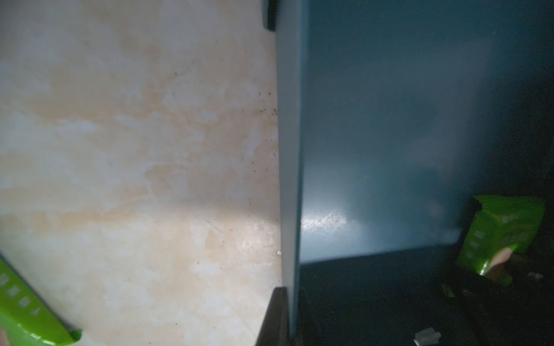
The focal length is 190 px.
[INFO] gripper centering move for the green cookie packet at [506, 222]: 5 inches right and 1 inch up.
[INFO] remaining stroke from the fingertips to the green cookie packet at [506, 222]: 1 inch.
